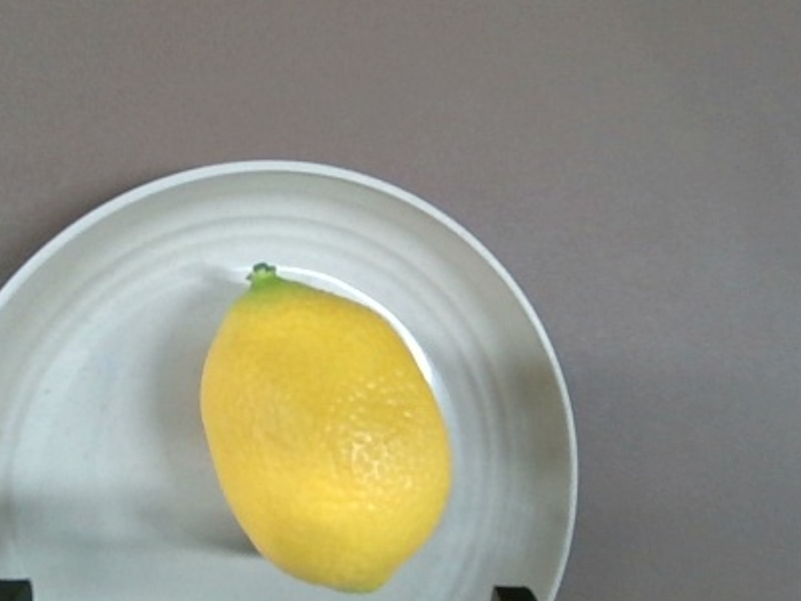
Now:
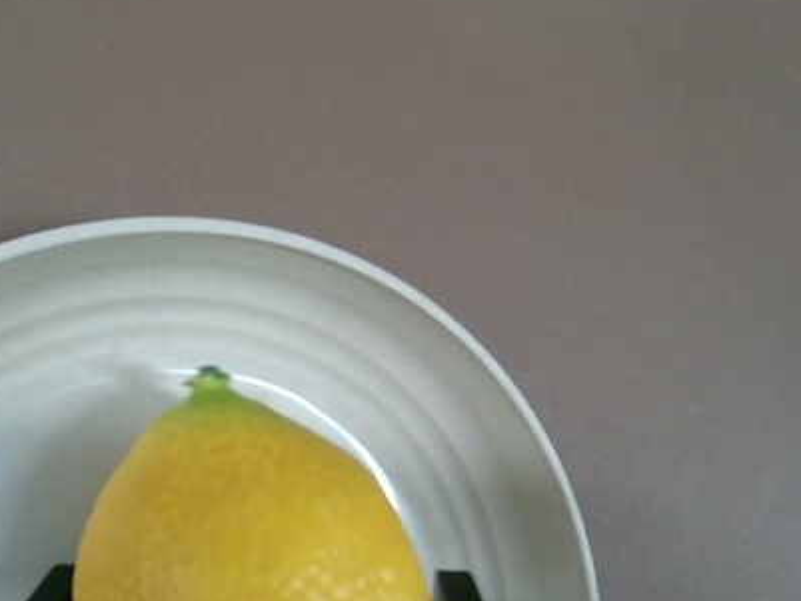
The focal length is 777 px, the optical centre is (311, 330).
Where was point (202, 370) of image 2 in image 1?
[256, 266]
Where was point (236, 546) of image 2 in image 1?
[289, 374]
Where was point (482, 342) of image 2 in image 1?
[478, 222]
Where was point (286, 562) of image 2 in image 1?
[321, 381]
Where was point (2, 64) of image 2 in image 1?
[94, 64]
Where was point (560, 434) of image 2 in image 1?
[550, 288]
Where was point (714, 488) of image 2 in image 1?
[691, 320]
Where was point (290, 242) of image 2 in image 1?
[311, 169]
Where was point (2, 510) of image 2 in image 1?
[140, 374]
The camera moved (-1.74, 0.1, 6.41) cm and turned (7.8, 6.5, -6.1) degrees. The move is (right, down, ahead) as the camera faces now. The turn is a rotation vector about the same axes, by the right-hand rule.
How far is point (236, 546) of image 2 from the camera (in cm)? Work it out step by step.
In image 1: (289, 374)
Lens distortion: small
Corrected for the turn = (289, 374) rotated by (-7.8, -6.5, 6.1) degrees = (189, 475)
Disparity in y = 475 - 546 = -71 px
Pixels from centre = 475 - 330 = 145 px
Depth = (focal length * move down - pixels from centre * move ahead) / disparity = (777 * 0.1 - 145 * 6.41) / (-71) = (77.7 - 929.45) / (-71) = -851.75 / (-71) = 12.0 cm
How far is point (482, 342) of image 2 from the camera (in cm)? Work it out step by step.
In image 1: (478, 222)
Lens distortion: small
Corrected for the turn = (478, 222) rotated by (-7.8, -6.5, 6.1) degrees = (391, 343)
Disparity in x = 391 - 482 = -91 px
Pixels from centre = 391 - 311 = 80 px
Depth = (focal length * move right - pixels from centre * move ahead) / disparity = (777 * (-1.74) - 80 * 6.41) / (-91) = (-1351.98 - 512.8) / (-91) = -1864.78 / (-91) = 20.5 cm
